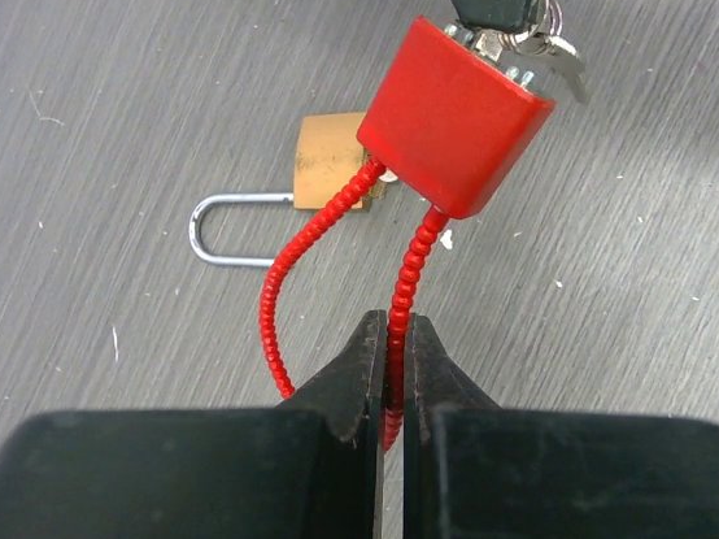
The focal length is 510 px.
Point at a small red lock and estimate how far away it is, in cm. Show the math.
Position in the image: (448, 124)
Edge pixels: (382, 83), (511, 165)
Size in the image = sqrt((511 - 382)^2 + (165 - 83)^2) = 153 px
Physical size ≈ 3.5 cm
Depth = focal length * physical size / size in the image = 510 * 3.5 / 153 = 11.7 cm
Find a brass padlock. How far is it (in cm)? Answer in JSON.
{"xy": [330, 153], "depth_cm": 28.9}
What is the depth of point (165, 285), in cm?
33.9
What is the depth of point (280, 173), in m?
0.320
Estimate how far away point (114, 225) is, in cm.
36.1
